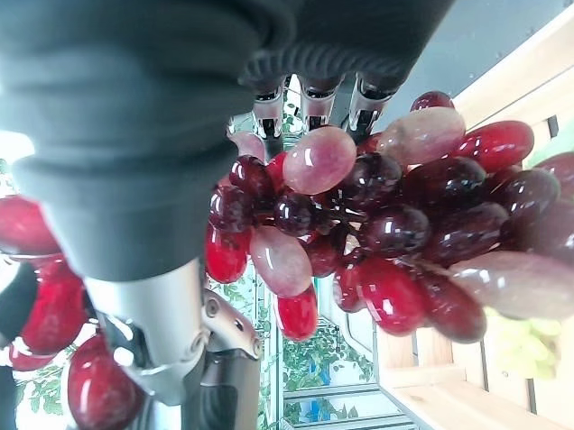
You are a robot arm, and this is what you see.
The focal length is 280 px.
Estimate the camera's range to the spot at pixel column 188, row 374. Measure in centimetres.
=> Roughly 7.1 cm from the viewpoint.
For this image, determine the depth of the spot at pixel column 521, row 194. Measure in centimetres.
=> It's 10.2 cm away.
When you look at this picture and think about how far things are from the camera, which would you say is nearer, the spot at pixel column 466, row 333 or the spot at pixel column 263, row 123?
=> The spot at pixel column 466, row 333 is nearer the lens.
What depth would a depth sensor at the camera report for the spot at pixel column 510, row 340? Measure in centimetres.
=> Somewhere near 32.9 cm.
